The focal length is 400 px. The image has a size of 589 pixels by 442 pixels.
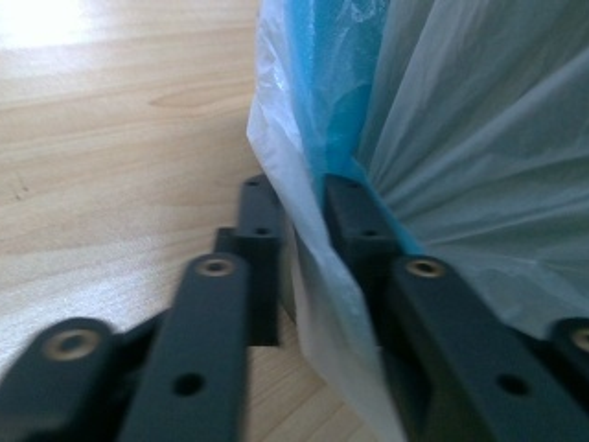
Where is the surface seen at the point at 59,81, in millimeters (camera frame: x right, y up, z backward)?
(-113, 67, -186)

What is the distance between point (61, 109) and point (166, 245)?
0.271 ft

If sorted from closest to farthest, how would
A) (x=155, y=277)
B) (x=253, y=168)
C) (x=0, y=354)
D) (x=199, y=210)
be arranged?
(x=0, y=354)
(x=155, y=277)
(x=199, y=210)
(x=253, y=168)

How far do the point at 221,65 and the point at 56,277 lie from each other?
0.15m

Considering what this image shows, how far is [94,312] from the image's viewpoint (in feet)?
0.48

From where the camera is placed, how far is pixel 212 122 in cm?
21.4

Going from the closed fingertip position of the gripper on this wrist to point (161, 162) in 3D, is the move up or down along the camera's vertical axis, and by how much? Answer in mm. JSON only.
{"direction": "up", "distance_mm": 23}

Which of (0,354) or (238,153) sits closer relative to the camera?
(0,354)

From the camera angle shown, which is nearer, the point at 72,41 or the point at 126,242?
the point at 126,242

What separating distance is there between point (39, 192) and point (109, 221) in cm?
3.0

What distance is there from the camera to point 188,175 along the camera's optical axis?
19.2 centimetres

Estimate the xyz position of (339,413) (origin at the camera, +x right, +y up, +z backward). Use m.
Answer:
(0.019, -0.080, -0.167)

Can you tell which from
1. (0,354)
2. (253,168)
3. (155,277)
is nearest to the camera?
(0,354)

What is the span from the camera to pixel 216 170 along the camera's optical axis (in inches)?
7.89

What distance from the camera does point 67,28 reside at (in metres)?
0.20

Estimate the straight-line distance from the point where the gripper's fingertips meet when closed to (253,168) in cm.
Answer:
10.8

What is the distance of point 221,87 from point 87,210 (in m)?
0.11

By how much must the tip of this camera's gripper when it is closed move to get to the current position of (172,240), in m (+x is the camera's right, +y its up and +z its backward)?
(-0.053, -0.013, -0.065)

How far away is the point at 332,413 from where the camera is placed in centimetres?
16.6

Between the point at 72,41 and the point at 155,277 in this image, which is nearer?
the point at 155,277

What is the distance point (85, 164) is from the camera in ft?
0.56

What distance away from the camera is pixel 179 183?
0.19 metres

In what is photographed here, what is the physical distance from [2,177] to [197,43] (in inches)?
5.42

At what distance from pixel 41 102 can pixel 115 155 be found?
0.04 m

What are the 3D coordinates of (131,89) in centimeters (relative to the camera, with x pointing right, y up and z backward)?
(-8.4, 6.8, -20.2)

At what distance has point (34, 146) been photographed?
166 mm
